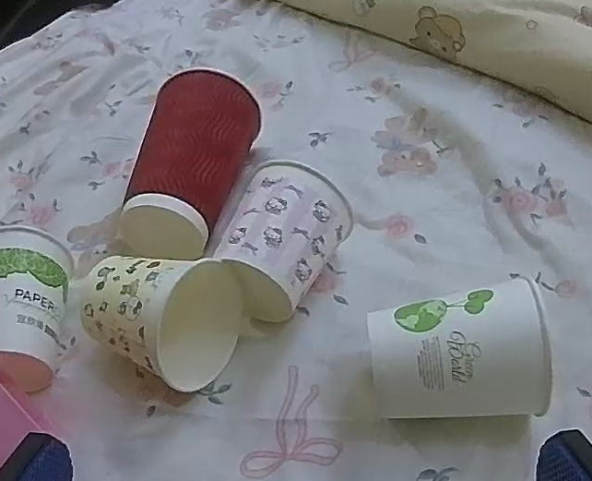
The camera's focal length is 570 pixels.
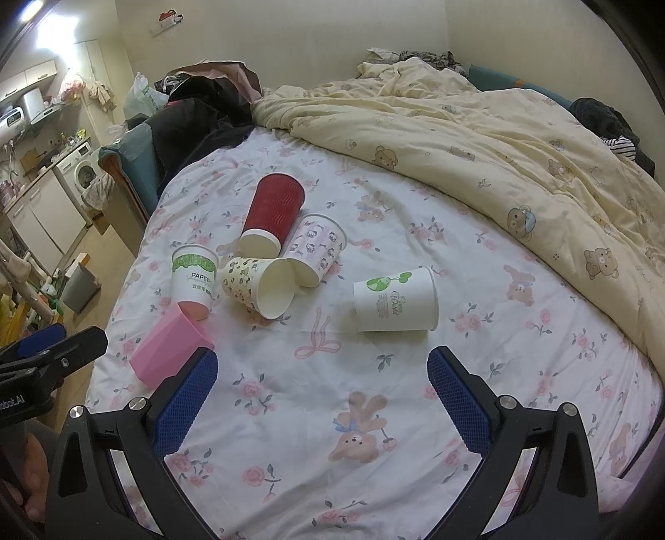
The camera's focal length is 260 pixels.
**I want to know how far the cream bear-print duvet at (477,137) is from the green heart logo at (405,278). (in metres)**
0.459 meters

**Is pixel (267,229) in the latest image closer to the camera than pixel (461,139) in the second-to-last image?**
yes

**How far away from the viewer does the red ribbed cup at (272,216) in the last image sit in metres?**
0.359 meters

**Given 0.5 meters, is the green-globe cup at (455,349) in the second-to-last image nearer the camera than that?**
yes

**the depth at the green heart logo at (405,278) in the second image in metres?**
0.248 meters

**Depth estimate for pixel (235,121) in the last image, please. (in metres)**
0.947 meters

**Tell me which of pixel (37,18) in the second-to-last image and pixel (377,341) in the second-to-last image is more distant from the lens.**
pixel (37,18) in the second-to-last image

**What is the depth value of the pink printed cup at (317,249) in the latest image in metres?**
0.300 meters

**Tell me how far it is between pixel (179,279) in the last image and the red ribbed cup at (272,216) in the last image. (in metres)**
0.158 meters

